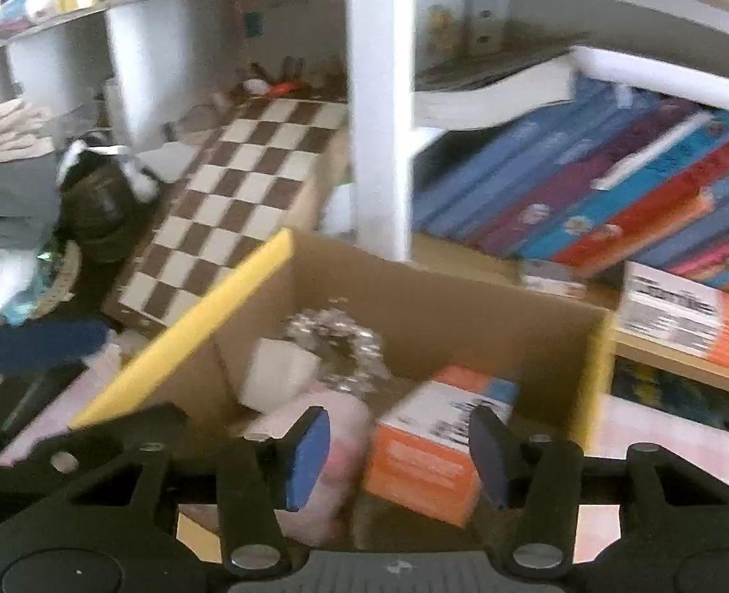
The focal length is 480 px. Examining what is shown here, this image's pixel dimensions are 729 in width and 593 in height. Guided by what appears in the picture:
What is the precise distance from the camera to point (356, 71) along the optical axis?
0.318 metres

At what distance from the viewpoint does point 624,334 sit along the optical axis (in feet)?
1.177

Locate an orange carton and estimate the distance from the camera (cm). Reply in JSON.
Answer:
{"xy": [432, 446], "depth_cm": 21.1}

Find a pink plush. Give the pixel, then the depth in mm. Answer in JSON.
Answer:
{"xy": [345, 445], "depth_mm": 254}

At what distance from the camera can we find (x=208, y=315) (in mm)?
293

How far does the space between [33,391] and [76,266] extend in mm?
141

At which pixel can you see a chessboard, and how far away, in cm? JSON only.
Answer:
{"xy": [237, 209], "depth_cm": 40.6}

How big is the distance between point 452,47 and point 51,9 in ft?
1.967

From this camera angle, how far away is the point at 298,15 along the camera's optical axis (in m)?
0.623

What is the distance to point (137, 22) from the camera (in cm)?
51.7

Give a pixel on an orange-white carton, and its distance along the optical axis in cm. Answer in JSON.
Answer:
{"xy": [694, 319], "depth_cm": 32.1}

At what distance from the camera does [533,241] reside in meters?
0.419

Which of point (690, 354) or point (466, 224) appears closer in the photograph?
point (690, 354)

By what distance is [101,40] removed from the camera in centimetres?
78.7

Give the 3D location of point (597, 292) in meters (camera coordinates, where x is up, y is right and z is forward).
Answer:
(0.004, 0.209, 0.397)

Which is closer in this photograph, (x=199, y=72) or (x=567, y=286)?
(x=567, y=286)

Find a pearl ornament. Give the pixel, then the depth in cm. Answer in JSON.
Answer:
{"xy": [340, 348], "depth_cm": 36.3}

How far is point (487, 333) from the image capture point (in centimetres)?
31.8

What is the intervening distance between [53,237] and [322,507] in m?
0.396

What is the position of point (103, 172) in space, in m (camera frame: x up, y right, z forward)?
(0.118, -0.253, 0.403)

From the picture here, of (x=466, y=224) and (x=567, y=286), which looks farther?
(x=466, y=224)

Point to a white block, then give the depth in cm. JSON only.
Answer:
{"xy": [278, 370], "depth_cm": 34.1}

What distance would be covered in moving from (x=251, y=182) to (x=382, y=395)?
0.718 feet
